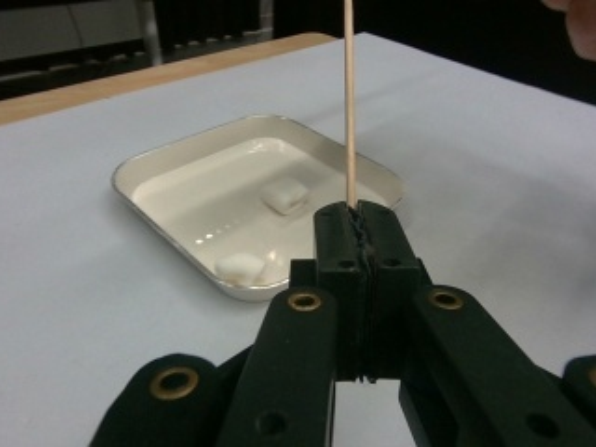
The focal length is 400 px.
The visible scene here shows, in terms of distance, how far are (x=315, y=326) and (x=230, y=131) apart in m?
0.272

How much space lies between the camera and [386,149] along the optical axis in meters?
0.344

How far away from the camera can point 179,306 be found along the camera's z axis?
20.7 centimetres

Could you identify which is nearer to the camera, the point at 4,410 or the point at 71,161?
the point at 4,410

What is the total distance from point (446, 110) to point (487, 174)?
119mm

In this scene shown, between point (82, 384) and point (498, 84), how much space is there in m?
0.518

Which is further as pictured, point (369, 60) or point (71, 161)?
point (369, 60)

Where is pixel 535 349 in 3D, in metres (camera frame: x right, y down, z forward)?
(0.121, 0.064, 0.201)

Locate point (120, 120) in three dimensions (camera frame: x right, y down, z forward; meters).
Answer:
(-0.153, -0.089, 0.350)

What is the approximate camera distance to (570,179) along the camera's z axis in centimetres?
32.9

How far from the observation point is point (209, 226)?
0.252 meters

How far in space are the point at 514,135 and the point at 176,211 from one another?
325 millimetres

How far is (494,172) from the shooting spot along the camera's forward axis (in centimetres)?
32.8

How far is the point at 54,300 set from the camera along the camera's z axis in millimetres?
205

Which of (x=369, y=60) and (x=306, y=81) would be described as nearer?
(x=306, y=81)

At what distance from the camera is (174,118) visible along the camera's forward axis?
0.359m

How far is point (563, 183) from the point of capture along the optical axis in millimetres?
323

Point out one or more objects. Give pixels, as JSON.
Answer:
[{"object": "skewer", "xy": [349, 101]}]
